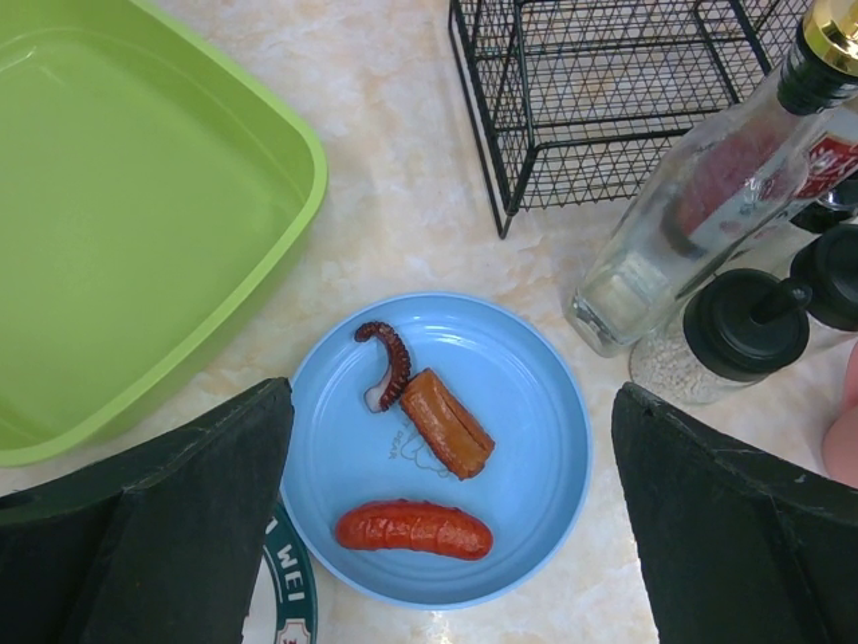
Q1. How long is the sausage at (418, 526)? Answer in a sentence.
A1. Along its longest axis, the sausage at (418, 526) measures 91mm.

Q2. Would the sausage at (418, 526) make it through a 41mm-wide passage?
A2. yes

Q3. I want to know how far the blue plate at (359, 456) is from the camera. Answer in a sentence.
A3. The blue plate at (359, 456) is at a depth of 378mm.

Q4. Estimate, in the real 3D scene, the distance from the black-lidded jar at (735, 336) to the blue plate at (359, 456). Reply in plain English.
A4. Straight-line distance, the black-lidded jar at (735, 336) to the blue plate at (359, 456): 237mm.

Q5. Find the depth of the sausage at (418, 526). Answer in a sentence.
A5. The sausage at (418, 526) appears at a camera distance of 343mm.

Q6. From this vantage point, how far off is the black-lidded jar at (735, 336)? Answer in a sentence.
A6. The black-lidded jar at (735, 336) lies at roughly 311mm from the camera.

